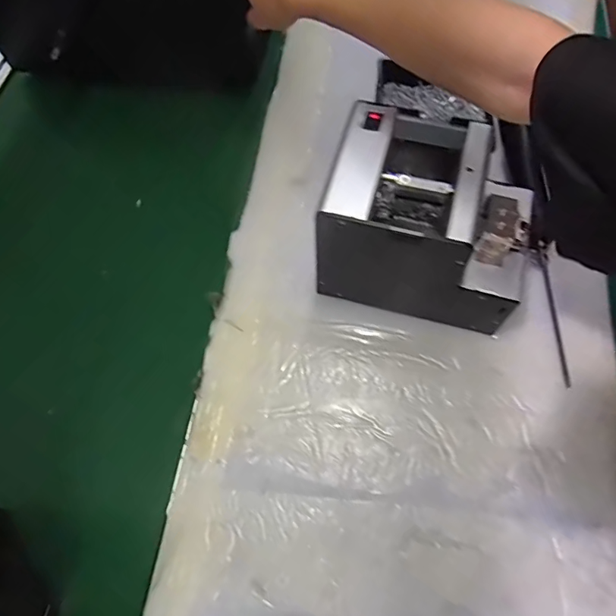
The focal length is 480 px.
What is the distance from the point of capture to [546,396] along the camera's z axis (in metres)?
0.443

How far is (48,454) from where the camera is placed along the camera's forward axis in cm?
60.7

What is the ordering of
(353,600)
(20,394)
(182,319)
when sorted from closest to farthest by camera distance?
1. (353,600)
2. (20,394)
3. (182,319)

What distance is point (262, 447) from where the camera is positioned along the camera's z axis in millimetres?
429

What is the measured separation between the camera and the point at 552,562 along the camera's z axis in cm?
38.4

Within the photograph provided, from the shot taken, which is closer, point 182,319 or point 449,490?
point 449,490

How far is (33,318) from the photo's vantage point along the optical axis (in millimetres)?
666

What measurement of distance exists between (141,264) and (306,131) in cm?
31.7

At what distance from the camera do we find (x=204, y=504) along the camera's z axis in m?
0.412

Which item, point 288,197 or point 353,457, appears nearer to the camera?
point 353,457

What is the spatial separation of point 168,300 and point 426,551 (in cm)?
51.3

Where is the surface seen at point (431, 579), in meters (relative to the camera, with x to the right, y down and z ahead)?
(0.100, 0.220, 0.386)

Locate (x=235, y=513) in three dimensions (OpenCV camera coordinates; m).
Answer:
(-0.062, 0.175, 0.406)

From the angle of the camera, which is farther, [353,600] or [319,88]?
[319,88]

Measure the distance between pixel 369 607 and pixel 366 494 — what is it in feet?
0.274

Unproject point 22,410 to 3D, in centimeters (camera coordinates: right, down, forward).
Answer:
(-37.0, 13.3, 62.0)

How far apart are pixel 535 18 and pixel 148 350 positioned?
2.037 feet

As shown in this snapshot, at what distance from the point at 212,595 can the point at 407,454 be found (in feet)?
0.650

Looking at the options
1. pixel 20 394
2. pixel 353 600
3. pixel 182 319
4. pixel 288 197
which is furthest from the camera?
pixel 182 319

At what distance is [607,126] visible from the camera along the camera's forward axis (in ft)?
0.847

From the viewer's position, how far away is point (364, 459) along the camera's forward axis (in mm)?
424

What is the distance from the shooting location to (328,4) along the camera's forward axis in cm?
39.1
